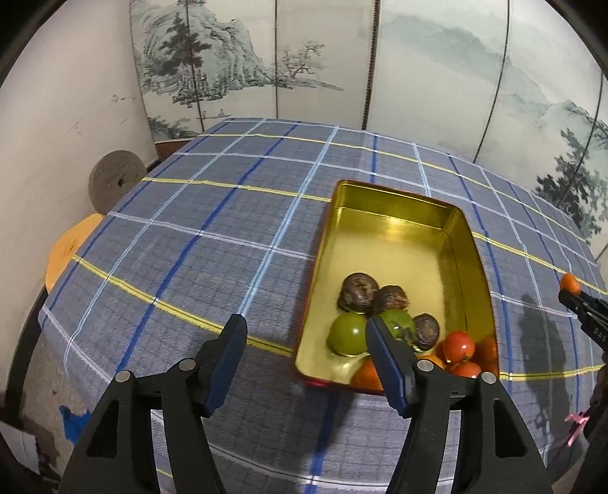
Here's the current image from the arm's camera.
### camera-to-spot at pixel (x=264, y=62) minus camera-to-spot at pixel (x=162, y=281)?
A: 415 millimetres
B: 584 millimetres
B

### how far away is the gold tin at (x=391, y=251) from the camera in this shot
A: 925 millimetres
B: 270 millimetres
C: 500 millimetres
B

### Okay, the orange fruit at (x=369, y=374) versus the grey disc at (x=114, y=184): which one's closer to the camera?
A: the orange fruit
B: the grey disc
A

